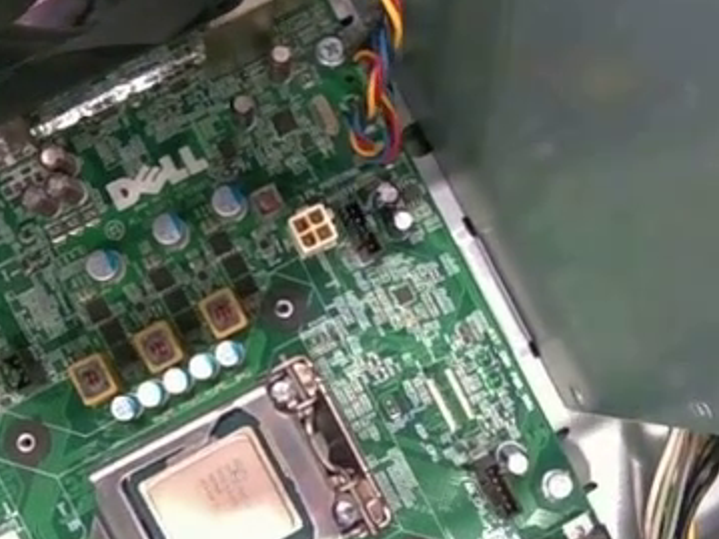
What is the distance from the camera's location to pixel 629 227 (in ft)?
0.482

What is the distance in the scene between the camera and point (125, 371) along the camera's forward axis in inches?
8.04

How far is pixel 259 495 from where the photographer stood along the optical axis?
0.198 meters

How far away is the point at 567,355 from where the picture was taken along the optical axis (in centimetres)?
20.7

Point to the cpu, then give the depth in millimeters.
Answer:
[223,505], 196 millimeters

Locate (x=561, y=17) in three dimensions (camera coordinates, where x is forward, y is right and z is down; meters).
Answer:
(0.135, 0.033, -0.041)

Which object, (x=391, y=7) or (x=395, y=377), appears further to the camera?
(x=395, y=377)

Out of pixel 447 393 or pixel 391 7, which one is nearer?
pixel 391 7

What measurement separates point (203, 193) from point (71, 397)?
6.4 centimetres

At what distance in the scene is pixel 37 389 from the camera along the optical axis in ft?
0.661

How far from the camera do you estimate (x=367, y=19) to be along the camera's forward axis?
22.0 centimetres

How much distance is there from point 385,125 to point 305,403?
0.079m

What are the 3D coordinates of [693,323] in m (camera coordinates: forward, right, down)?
(0.140, 0.059, 0.010)

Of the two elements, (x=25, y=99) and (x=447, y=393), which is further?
(x=447, y=393)

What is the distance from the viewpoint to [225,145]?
8.42 inches

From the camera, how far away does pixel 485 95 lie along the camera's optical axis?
0.179 meters

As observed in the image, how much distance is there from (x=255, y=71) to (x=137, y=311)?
0.238ft

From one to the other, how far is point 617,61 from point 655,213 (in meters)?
0.027
